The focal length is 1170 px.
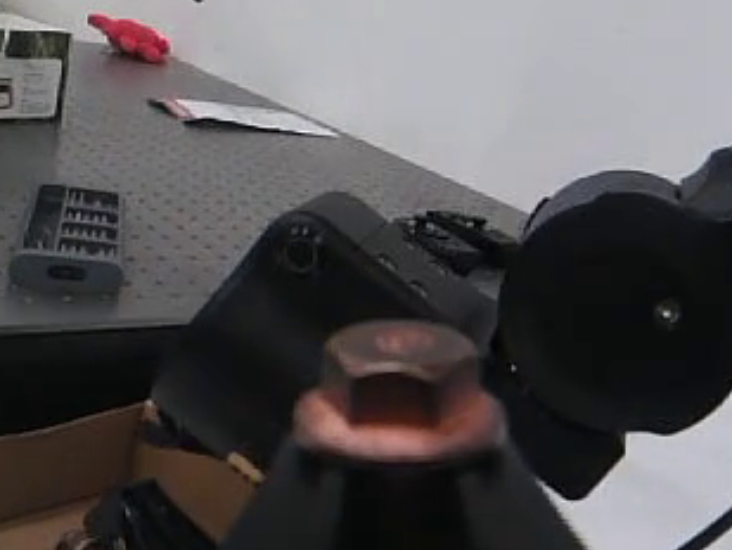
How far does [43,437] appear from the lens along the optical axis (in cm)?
56.6

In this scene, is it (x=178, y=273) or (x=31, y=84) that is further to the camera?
(x=31, y=84)

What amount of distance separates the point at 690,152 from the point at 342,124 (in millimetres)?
526

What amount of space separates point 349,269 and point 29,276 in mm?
457

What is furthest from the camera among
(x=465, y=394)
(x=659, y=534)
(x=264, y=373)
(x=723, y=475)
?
(x=723, y=475)

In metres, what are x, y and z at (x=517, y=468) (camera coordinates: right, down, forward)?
(0.014, 0.017, 0.106)

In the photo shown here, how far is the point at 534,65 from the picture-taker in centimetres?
116.9

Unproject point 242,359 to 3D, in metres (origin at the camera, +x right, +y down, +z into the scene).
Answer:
(-0.032, 0.021, 0.303)

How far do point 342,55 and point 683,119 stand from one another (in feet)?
1.723

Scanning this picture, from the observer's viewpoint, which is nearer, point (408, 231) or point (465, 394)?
point (465, 394)

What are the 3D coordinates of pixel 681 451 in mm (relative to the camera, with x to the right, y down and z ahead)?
(216, 120, 811)

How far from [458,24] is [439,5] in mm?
39

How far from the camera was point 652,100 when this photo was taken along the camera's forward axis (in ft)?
3.459

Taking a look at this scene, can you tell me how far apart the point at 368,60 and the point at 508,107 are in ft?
0.820

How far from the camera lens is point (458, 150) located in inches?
50.00

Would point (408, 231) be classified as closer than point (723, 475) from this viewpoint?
No

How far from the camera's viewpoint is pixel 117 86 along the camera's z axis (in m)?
1.448

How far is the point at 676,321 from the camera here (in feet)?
0.991

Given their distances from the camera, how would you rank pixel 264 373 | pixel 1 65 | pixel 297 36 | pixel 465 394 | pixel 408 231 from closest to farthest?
pixel 465 394 → pixel 264 373 → pixel 408 231 → pixel 1 65 → pixel 297 36

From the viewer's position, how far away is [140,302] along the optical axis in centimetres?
72.7

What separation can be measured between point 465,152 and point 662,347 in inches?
38.14

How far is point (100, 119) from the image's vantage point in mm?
1237

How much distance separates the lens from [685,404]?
30.5 cm
